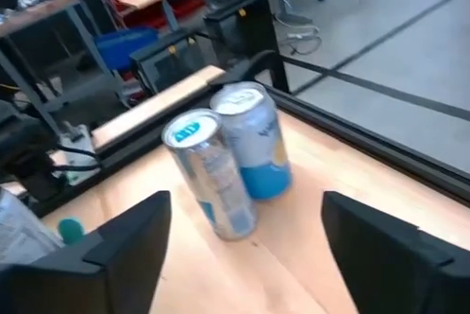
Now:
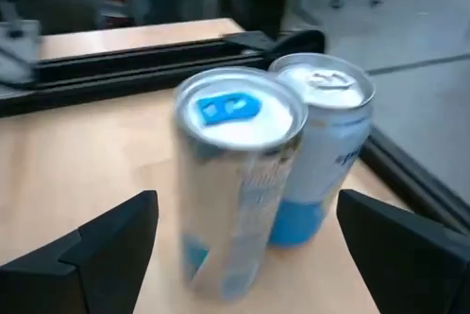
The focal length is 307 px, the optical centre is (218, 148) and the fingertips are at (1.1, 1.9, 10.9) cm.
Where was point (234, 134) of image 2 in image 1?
[189, 140]
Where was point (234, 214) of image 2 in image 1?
[208, 177]
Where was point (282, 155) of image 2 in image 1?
[213, 142]
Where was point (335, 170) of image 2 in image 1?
[265, 139]
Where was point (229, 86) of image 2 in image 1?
[187, 121]
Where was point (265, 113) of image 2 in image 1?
[202, 127]
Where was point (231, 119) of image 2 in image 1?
[188, 135]
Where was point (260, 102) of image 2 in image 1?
[200, 123]
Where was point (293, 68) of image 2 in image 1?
[222, 97]
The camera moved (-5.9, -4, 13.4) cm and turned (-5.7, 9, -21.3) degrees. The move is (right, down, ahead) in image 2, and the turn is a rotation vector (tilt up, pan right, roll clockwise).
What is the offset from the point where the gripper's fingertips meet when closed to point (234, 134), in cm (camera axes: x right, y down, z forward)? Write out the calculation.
In image 1: (189, 140)
Lens distortion: small
With the camera's turn undone = (189, 140) rotated by (5.7, -9, 21.3) degrees = (151, 90)
Parallax in x = 151 − 234 = -83 px
Pixels from centre = 151 − 218 = -67 px
Depth = (focal length × move right − pixels from centre × move ahead) ÷ parallax = (307 × (-5.9) − (-67) × 13.4) ÷ (-83) = (-1811.3 − (-897.8)) ÷ (-83) = -913.5 ÷ (-83) = 11.0 cm
Right of the camera = (x − centre x) × depth ÷ focal length = (234 − 218) × 11.0 ÷ 307 = 0.6 cm
Down from the camera = (y − centre y) × depth ÷ focal length = (134 − 148) × 11.0 ÷ 307 = -0.5 cm
From the fingertips = (right, down, depth) − fingertips = (0.6, -0.5, 11.0) − (1.1, 1.9, 10.9) = (-0.5, -2.4, 0.1) cm
If I closed now, would that point be between the fingertips? no
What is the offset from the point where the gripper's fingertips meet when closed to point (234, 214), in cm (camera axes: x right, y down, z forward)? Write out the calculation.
In image 1: (208, 177)
Lens distortion: small
With the camera's turn undone = (208, 177) rotated by (5.7, -9, 21.3) degrees = (156, 133)
Parallax in y = 133 − 214 = -81 px
Pixels from centre = 133 − 148 = -15 px
Depth = (focal length × move down − pixels from centre × move ahead) ÷ parallax = (307 × (-4) − (-15) × 13.4) ÷ (-81) = (-1228 − (-201)) ÷ (-81) = -1027 ÷ (-81) = 12.7 cm
Right of the camera = (x − centre x) × depth ÷ focal length = (234 − 218) × 12.7 ÷ 307 = 0.7 cm
Down from the camera = (y − centre y) × depth ÷ focal length = (214 − 148) × 12.7 ÷ 307 = 2.7 cm
From the fingertips = (right, down, depth) − fingertips = (0.7, 2.7, 12.7) − (1.1, 1.9, 10.9) = (-0.4, 0.8, 1.8) cm
If I closed now, would that point be between the fingertips? maybe
